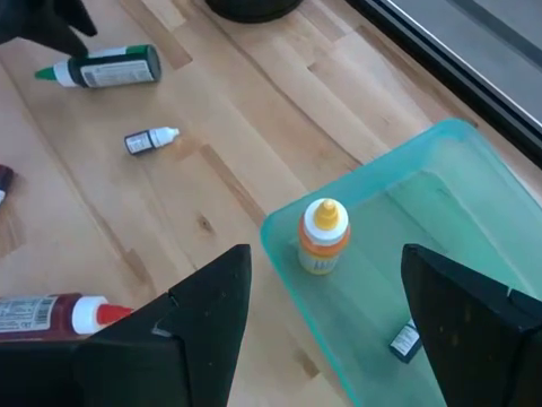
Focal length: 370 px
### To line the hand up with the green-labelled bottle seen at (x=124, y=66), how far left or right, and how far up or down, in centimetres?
18.4 centimeters to the left / 5.6 centimeters up

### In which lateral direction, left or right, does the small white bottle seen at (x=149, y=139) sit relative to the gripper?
left

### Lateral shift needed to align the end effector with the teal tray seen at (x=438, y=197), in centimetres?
11.6 centimeters to the right

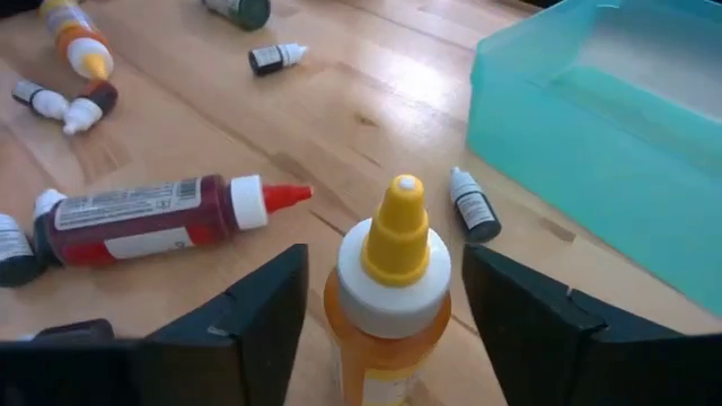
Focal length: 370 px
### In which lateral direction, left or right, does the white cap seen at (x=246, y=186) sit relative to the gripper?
left

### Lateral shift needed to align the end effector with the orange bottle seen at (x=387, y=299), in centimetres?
0.4 centimeters to the left

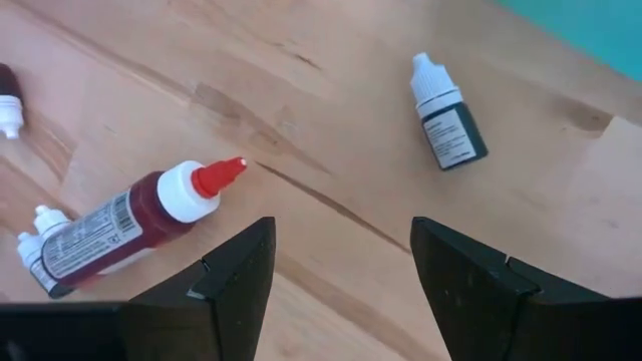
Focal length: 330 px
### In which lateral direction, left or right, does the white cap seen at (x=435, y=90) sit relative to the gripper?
right

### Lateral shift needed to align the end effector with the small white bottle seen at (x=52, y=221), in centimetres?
17.3 centimeters to the left

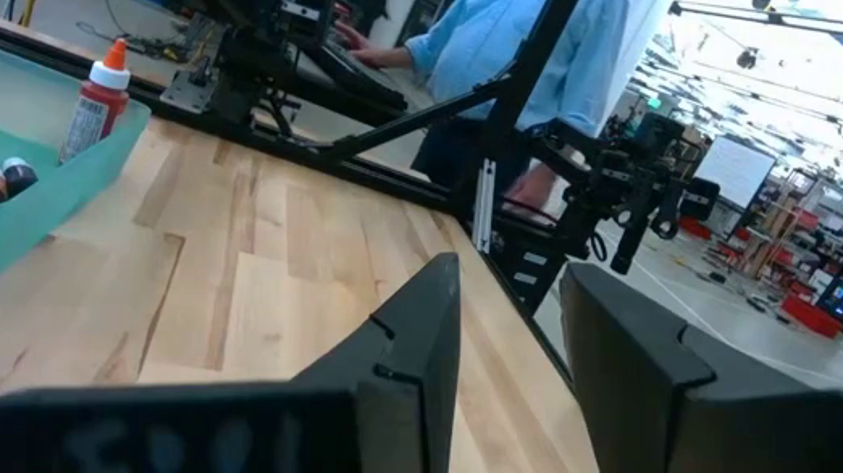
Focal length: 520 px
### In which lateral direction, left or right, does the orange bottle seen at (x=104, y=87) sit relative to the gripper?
left

